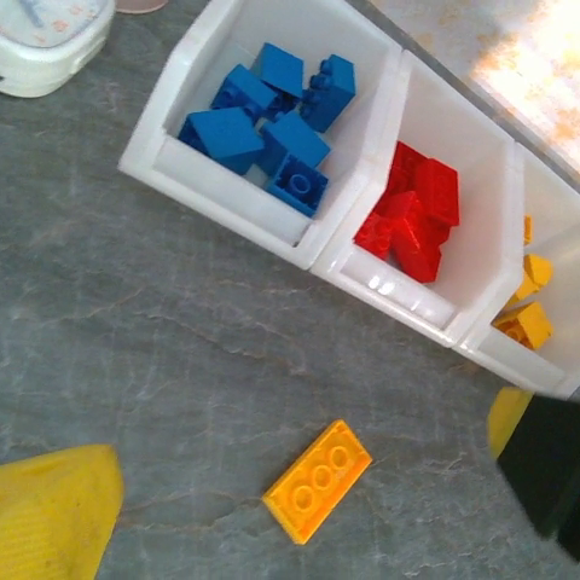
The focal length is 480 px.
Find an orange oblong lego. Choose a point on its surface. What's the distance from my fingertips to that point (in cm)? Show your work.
Where the fingertips would meet: at (350, 467), depth ≈ 9.4 cm
Orange oblong lego: at (306, 494), depth ≈ 26.1 cm
Forward = object depth - fingertip depth = 26.1 - 9.4 = 16.7 cm
Right of the fingertips ≈ -2.2 cm
Down from the fingertips ≈ 7.7 cm
Distance = √(forward² + right² + down²) = √(16.7² + (-2.2)² + 7.7²) = 18.5 cm
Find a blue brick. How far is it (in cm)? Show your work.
Location: (222, 133)
Opposite edges: (193, 114), (260, 153)
Apparent span = √((260 - 193)² + (153 - 114)²) = 78 px
True span ≈ 4.5 cm
Distance from the camera = focal length × true span / apparent span = 480 × 4.5 / 78 = 27.7 cm
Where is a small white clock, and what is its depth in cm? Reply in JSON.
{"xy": [24, 45], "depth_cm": 23.1}
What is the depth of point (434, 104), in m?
0.37
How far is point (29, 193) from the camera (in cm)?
24.6
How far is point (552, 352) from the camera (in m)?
0.40
